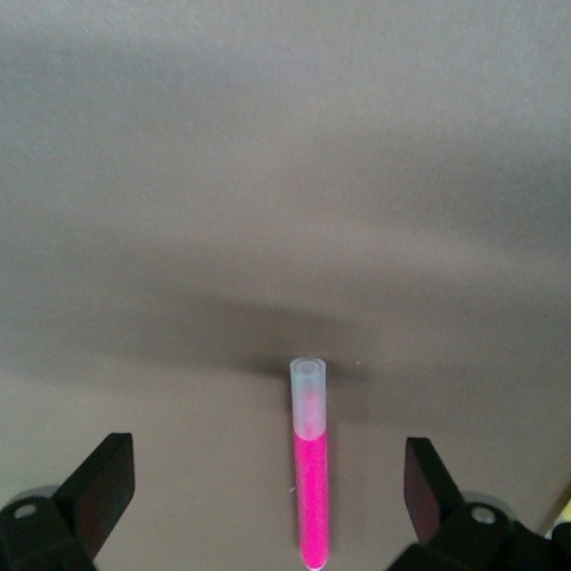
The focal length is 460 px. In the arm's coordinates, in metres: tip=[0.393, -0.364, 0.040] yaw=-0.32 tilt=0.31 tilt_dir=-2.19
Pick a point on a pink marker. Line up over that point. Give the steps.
Pink marker: at (307, 371)
Spot straight below the gripper: (285, 386)
Offset right in the picture: about 0.010 m
Offset up in the picture: about 0.011 m
Picture right, in the arm's axes = (cos(yaw), sin(yaw)) = (cos(-0.32), sin(-0.32)) = (0.949, -0.315)
Picture up, in the arm's axes = (-sin(yaw), cos(yaw)) = (0.315, 0.949)
Move = offset right * picture right + offset up * picture up = 0.010 * (0.949, -0.315) + 0.011 * (0.315, 0.949) = (0.013, 0.007) m
Target = tip + move = (0.393, -0.364) + (0.013, 0.007) = (0.406, -0.357) m
Length of the move = sqrt(0.013^2 + 0.007^2) = 0.015 m
Lined up already (within 0.02 m)? 0.015 < 0.02, so yes
